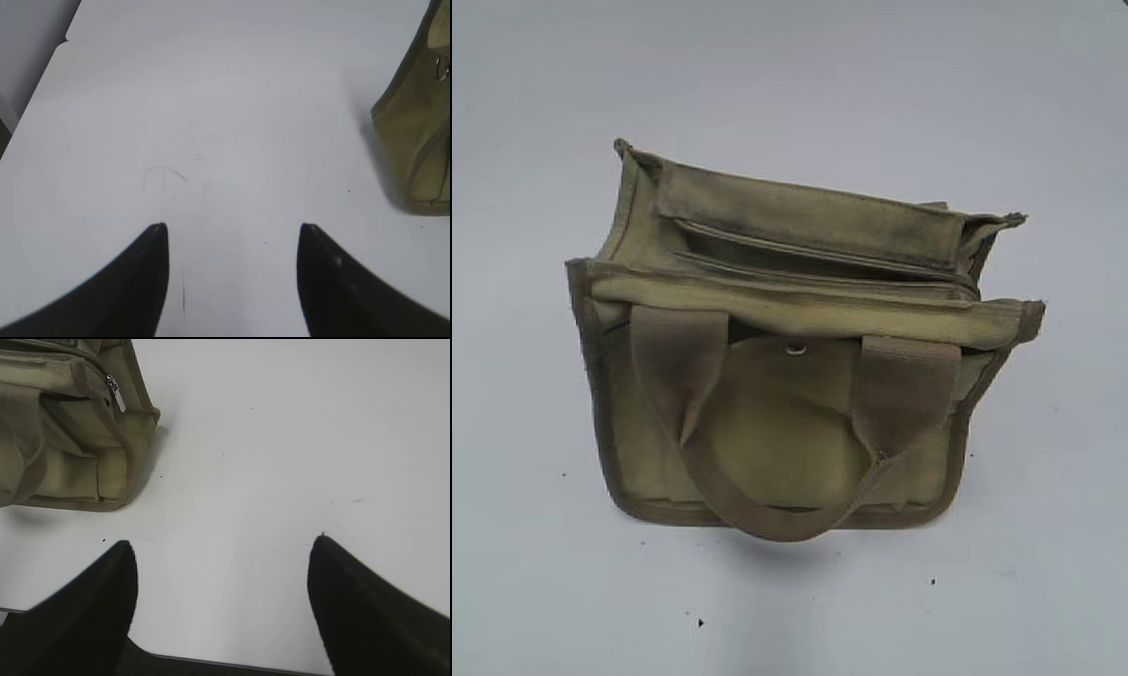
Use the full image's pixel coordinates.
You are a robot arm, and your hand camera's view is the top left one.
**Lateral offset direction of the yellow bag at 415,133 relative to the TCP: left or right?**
Right

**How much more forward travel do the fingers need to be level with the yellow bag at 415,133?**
Around 27.5 centimeters

